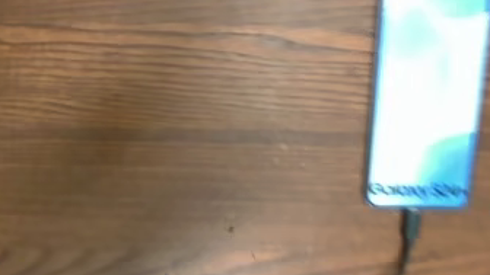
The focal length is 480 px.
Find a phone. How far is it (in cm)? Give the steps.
Pixel: (436, 15)
Edges: (375, 91), (481, 99)
Size in pixels = √((481 − 375)² + (99 − 91)²) = 106 px
Real size ≈ 7.5 cm
Distance from the camera = focal length × real size ÷ size in pixels = 480 × 7.5 ÷ 106 = 34.0 cm
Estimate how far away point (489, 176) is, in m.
0.350
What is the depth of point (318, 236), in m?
0.355
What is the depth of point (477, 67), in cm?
32.7
